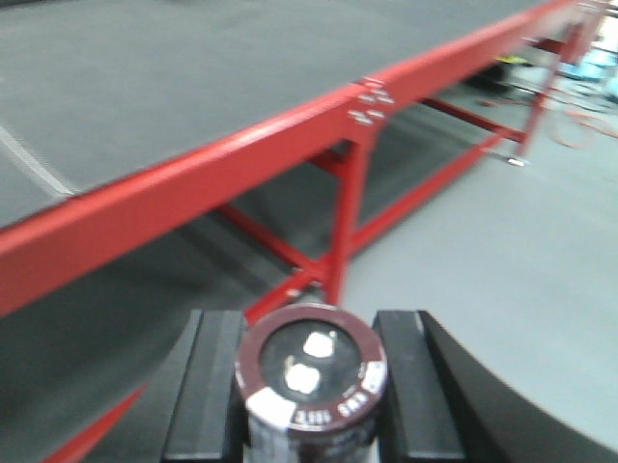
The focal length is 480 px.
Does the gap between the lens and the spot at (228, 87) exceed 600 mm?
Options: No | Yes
Yes
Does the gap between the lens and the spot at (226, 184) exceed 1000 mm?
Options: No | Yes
No
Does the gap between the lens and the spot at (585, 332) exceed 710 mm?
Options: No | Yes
Yes
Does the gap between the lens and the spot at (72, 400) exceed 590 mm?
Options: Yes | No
Yes
